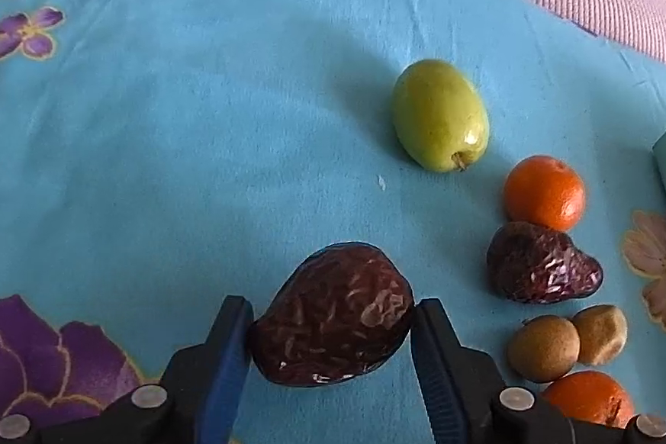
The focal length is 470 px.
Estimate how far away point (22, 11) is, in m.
0.191
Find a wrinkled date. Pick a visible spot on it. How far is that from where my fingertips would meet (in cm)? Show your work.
Where the fingertips would meet: at (326, 307), depth ≈ 13.1 cm
Wrinkled date: at (331, 316), depth ≈ 10.9 cm
Ahead = object depth − fingertip depth = 10.9 − 13.1 = -2.2 cm
Right of the fingertips ≈ 0.1 cm
Down from the fingertips ≈ -0.4 cm
Straight-line distance = √(ahead² + right² + down²) = √((-2.2)² + 0.1² + (-0.4)²) = 2.2 cm
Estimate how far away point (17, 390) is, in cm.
10.6
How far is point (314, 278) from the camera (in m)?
0.115
